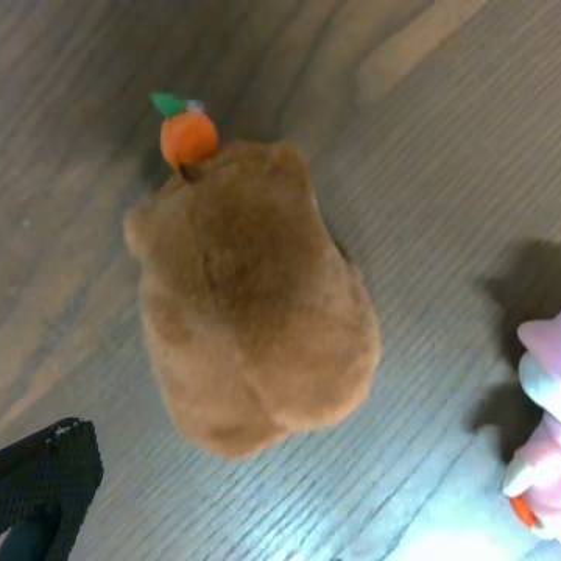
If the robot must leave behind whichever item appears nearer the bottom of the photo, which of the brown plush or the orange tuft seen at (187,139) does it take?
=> the orange tuft
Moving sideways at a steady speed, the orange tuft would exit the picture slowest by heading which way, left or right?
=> right
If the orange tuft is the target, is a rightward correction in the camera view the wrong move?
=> yes
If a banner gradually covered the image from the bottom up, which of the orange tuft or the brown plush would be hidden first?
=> the brown plush
